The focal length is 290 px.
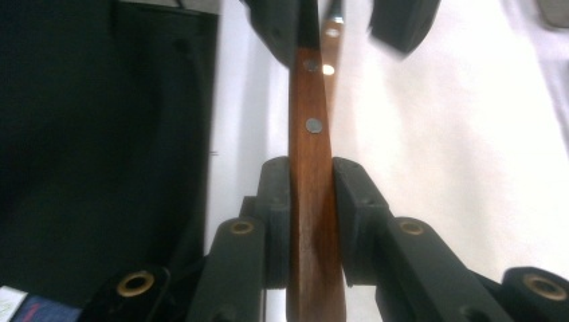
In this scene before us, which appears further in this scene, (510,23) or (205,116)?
(510,23)

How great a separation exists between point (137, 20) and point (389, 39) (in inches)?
8.31

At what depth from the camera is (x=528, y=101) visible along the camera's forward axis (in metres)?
0.192

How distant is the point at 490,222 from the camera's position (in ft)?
0.535

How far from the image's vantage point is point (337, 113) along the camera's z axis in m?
0.175

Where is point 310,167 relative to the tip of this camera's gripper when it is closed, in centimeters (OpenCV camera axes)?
(-0.1, -0.5, -2.9)

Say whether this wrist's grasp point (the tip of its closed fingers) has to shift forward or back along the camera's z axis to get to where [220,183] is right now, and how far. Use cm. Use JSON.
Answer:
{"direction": "forward", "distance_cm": 4.3}

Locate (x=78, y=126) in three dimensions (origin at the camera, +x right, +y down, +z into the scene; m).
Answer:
(-0.118, -0.020, 0.166)

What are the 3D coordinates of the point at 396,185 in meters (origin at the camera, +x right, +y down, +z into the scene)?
(0.063, 0.014, 0.164)

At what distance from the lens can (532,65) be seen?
201 mm

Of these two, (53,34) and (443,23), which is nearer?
(53,34)

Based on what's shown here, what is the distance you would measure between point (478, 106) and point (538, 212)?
0.071 meters

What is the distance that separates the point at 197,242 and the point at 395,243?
0.386ft

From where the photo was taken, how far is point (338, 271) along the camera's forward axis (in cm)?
7.1

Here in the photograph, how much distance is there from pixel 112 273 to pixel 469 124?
0.740 feet

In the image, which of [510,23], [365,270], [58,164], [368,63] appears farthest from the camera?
[510,23]

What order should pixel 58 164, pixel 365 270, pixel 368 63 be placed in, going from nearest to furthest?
pixel 365 270 < pixel 58 164 < pixel 368 63

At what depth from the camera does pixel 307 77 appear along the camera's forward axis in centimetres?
9.7

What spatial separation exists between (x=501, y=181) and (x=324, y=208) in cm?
15.0

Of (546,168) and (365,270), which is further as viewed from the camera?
(546,168)

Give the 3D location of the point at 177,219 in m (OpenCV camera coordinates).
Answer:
(-0.060, 0.033, 0.164)

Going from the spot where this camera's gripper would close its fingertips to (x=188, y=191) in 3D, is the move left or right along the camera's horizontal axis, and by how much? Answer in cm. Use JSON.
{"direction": "left", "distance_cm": 6.3}

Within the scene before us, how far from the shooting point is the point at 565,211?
170 mm

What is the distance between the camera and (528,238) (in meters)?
0.162

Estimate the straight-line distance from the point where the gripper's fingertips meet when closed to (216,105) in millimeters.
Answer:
84

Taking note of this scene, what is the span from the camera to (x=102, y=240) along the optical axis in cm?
15.9
